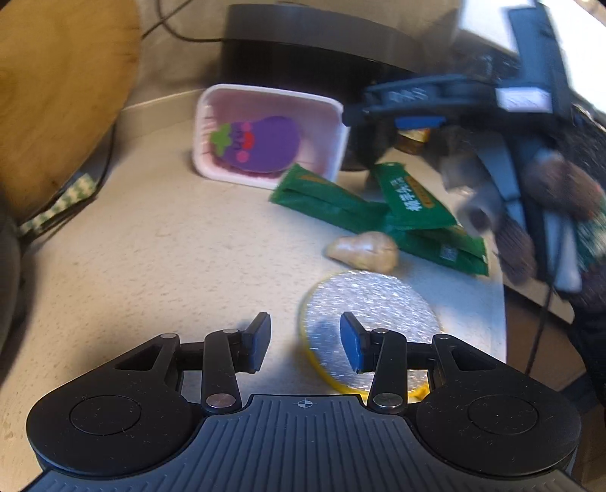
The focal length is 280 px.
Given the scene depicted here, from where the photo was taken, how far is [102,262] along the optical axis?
0.201 m

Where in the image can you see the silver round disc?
(369,322)

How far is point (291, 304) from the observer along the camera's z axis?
0.208 meters

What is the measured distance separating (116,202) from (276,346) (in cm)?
24.2

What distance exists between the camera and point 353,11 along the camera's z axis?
0.456m

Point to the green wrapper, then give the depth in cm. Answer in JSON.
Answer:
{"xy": [383, 214], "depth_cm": 26.8}

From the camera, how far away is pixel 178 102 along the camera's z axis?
453 millimetres

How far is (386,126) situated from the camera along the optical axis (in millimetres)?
369

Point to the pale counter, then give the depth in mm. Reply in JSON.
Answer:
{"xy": [133, 265], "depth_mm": 206}

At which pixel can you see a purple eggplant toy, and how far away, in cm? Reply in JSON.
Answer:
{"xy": [265, 144], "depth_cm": 31.1}

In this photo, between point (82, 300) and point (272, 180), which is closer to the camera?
point (82, 300)

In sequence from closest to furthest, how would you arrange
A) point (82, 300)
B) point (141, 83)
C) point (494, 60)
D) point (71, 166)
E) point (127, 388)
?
point (127, 388) < point (82, 300) < point (71, 166) < point (494, 60) < point (141, 83)

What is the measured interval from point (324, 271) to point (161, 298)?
13.5cm

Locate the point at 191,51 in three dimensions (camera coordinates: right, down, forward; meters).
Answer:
(-0.218, -0.386, 0.415)

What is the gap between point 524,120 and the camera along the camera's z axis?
4.37 inches

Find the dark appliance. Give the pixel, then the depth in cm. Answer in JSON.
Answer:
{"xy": [303, 49], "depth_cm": 29.3}

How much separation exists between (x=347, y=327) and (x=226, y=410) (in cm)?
7.5

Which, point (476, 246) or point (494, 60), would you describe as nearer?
point (476, 246)

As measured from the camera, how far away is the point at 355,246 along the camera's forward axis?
238 millimetres

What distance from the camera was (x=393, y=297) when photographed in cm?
20.9

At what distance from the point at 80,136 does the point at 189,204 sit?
0.156 metres

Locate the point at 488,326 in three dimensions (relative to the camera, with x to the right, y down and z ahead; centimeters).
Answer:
(17.3, 7.2, 21.7)
